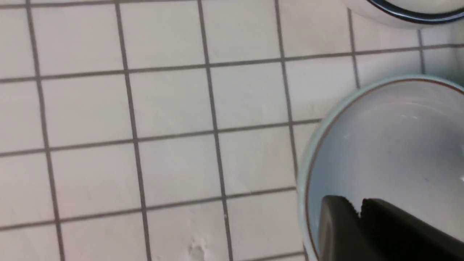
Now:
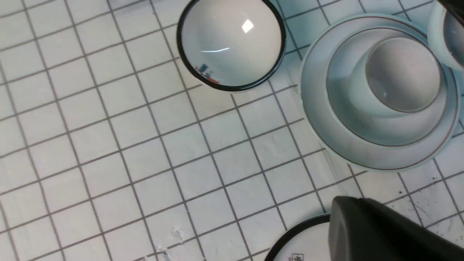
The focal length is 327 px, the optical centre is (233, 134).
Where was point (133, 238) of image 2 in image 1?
[116, 239]
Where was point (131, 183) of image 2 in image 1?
[134, 139]
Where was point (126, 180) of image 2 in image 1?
[126, 131]
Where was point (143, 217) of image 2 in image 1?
[143, 209]
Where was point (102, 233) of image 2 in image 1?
[57, 221]
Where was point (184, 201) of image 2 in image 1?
[223, 197]
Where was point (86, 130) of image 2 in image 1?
[65, 11]
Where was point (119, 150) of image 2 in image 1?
[125, 70]
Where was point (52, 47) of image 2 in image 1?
out of view
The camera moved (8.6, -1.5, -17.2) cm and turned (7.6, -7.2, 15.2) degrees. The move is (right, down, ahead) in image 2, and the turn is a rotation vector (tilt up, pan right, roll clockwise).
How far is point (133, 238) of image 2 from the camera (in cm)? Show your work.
Match in image 1: (116, 239)
Lens distortion: small
Without the rotation = (116, 239) rotated by (-7.6, 7.2, -15.2) degrees = (193, 308)
Shift in y = 308 − 238 = 70 px
Pixels from centre = 308 − 134 = 174 px
Depth = (focal length × move down − pixels from centre × move ahead) ÷ shift = (327 × (-1.5) − 174 × (-17.2)) ÷ 70 = (-490.5 − (-2992.8)) ÷ 70 = 2502.3 ÷ 70 = 35.7 cm
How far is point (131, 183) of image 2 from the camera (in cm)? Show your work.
Match in image 1: (134, 139)
Lens distortion: small
Without the rotation = (134, 139) rotated by (-7.6, 7.2, -15.2) degrees = (186, 202)
Shift in x = 186 − 131 = 55 px
Pixels from centre = 186 − 233 = -47 px
Depth = (focal length × move right − pixels from centre × move ahead) ÷ shift = (327 × 8.6 − (-47) × (-17.2)) ÷ 55 = (2812.2 − 808.4) ÷ 55 = 2003.8 ÷ 55 = 36.4 cm
